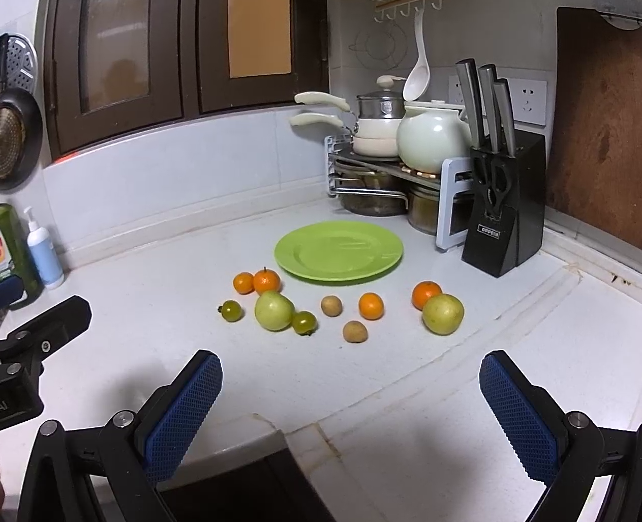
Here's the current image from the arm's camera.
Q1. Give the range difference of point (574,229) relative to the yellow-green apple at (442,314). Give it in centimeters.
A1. 11.4 centimeters

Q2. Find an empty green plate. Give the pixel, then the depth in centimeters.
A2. (339,252), 54.9 centimeters

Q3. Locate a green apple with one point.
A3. (273,310)

